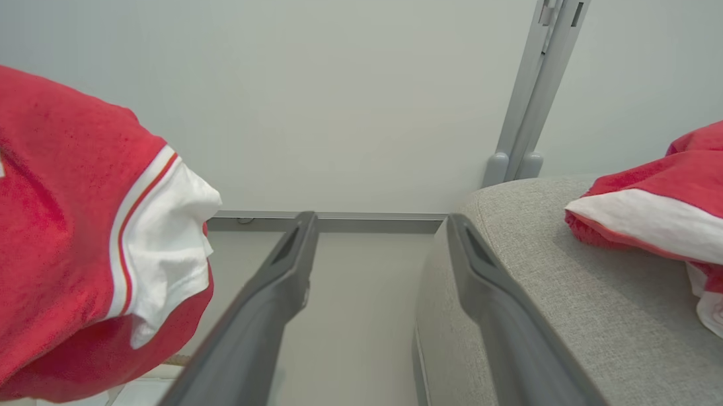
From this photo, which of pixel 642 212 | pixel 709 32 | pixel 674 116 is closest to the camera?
pixel 642 212

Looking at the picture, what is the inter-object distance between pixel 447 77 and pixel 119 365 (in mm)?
553

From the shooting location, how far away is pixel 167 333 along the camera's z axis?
0.751 feet

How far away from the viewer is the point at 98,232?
18.6 cm

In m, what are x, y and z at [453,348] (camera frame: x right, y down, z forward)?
(0.086, 0.137, 0.303)

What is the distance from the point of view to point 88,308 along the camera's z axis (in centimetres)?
17.1

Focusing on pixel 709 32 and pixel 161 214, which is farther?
pixel 709 32

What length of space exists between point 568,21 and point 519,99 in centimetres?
13.7

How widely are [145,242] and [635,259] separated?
358mm

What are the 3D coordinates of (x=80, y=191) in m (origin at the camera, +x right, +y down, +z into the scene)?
(-0.159, -0.006, 0.181)

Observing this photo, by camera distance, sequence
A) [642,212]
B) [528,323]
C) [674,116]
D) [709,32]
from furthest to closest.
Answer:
1. [674,116]
2. [709,32]
3. [642,212]
4. [528,323]

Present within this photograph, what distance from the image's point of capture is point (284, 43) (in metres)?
0.514

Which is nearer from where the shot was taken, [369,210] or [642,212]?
[642,212]

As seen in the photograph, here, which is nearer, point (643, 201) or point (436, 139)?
point (643, 201)

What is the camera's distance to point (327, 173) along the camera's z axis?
2.178ft

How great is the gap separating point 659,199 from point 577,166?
0.528 meters

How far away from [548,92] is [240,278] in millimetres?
691

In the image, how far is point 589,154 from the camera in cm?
62.9

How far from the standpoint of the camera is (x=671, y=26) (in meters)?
0.480

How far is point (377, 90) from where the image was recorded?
560 millimetres

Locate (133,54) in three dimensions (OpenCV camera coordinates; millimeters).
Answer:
(-376, -245, 524)

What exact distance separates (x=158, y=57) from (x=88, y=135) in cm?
43.0

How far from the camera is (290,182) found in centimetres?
67.9
